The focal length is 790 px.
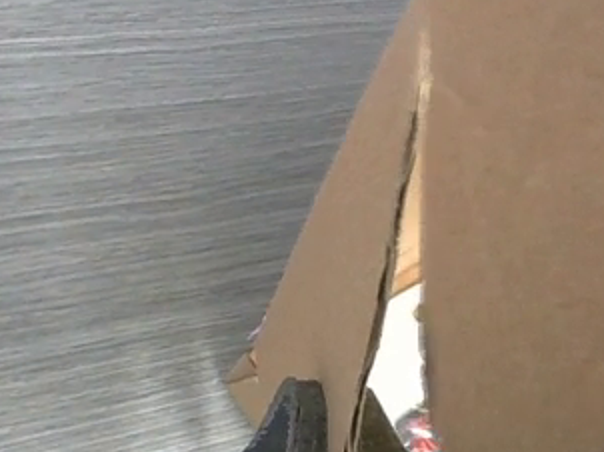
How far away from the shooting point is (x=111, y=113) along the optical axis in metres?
0.32

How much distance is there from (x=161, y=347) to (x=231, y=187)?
70 mm

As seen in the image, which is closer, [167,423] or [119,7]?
[167,423]

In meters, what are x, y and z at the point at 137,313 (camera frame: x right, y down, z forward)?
(-0.062, 0.033, 0.299)

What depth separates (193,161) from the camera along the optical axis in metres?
0.32

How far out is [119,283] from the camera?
300mm

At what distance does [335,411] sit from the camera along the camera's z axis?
122mm

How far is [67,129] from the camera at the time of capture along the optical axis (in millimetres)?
310

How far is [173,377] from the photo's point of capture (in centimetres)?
29.6

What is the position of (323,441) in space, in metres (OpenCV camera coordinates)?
(0.003, 0.030, 0.109)

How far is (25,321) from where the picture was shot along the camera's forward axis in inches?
11.33

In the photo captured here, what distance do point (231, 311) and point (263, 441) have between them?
201 millimetres

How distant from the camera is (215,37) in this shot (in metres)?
0.34

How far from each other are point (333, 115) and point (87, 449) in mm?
168

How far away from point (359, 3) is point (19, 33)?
0.14m

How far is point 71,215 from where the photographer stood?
0.990 feet

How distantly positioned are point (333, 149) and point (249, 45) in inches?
2.18

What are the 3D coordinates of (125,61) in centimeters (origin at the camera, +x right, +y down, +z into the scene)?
(-6.9, -6.4, 32.3)

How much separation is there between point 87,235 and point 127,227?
0.01 m
